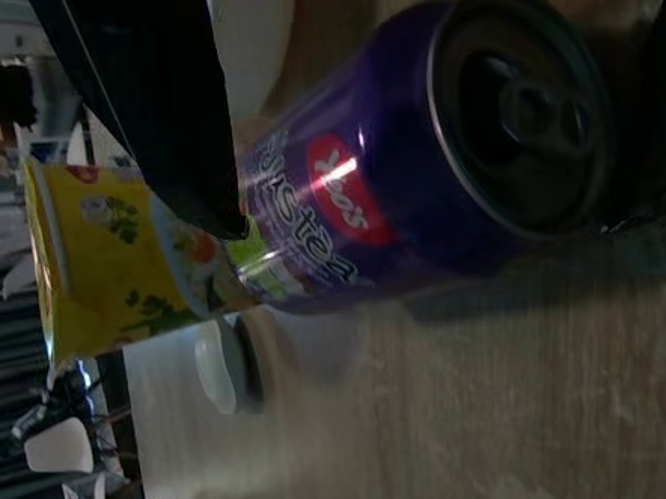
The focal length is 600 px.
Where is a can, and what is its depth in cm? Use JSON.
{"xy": [454, 151], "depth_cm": 9.3}
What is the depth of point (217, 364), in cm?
36.0
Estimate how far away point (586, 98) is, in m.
0.10
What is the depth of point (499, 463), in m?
0.17
